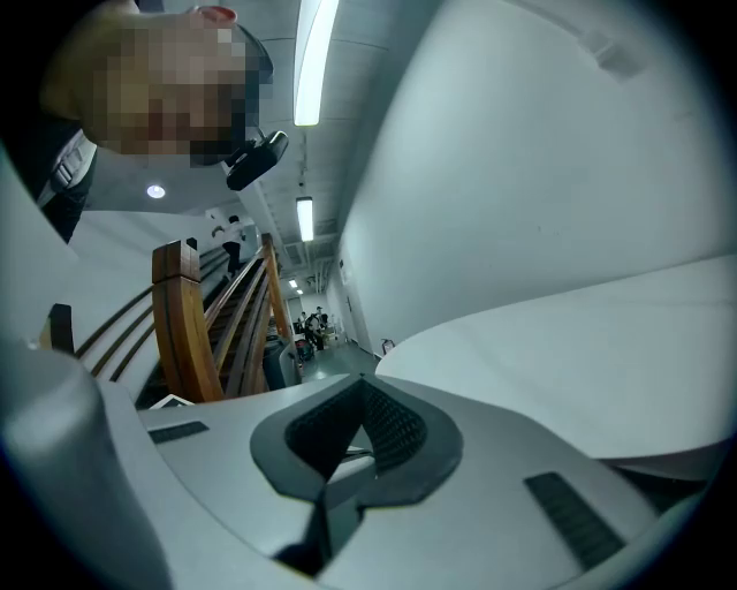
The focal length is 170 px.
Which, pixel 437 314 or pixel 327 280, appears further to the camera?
pixel 327 280

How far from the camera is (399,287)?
1.536m

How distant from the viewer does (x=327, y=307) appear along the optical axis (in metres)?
5.108

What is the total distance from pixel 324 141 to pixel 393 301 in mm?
1864

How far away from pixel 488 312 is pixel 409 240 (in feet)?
2.798

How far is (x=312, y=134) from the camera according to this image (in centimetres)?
136.0

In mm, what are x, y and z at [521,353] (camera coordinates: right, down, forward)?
(240, 96, 214)

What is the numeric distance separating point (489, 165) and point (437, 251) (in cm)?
53.9

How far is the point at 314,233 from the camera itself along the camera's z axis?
338.7 cm

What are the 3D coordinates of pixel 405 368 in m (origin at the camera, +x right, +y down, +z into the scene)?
(0.072, 0.147, 0.316)

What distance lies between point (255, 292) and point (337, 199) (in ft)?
6.216

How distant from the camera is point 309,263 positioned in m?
4.172

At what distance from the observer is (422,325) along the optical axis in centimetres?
131.9

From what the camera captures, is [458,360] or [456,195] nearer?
[458,360]

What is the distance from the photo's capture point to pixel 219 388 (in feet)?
1.806

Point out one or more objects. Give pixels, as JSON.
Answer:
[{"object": "tabletop", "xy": [576, 333]}]

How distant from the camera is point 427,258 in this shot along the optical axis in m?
1.082

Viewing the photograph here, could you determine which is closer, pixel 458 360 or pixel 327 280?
pixel 458 360
